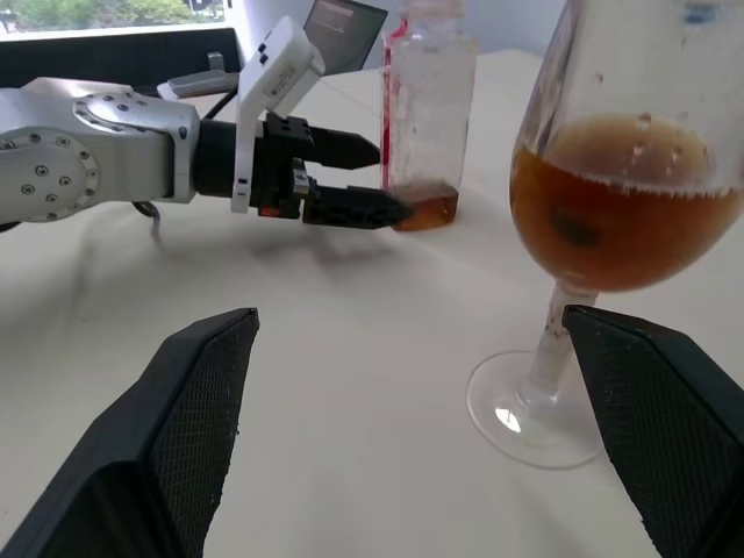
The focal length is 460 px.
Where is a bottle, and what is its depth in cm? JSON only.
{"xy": [430, 57], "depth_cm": 29.4}
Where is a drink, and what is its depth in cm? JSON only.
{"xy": [433, 200], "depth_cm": 35.7}
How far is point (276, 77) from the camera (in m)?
0.260
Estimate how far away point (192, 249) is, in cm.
33.7
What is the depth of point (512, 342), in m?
0.266
